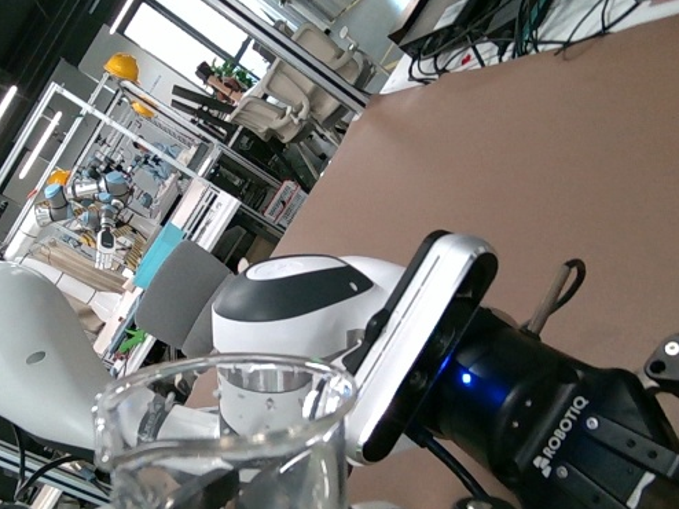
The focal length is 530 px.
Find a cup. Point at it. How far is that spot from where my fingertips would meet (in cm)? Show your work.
Where the fingertips would meet: at (253, 471), depth ≈ 16.4 cm
Cup: at (232, 508), depth ≈ 9.8 cm
Ahead = object depth - fingertip depth = 9.8 - 16.4 = -6.6 cm
Right of the fingertips ≈ 0.0 cm
Down from the fingertips ≈ -1.7 cm
Total distance = √(ahead² + right² + down²) = √((-6.6)² + 0.0² + (-1.7)²) = 6.8 cm
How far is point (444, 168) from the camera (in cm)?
76.9
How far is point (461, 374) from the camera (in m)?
0.251
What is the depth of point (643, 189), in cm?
44.3
